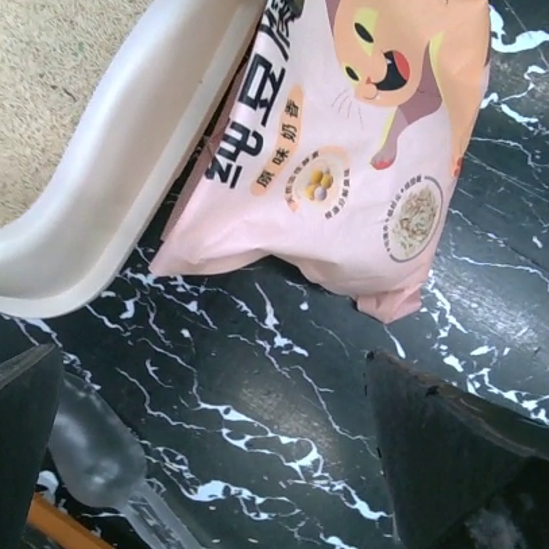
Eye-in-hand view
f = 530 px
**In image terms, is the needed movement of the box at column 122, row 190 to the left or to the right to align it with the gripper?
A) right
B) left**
A

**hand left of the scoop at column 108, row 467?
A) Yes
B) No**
B

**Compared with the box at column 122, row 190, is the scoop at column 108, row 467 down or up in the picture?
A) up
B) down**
B

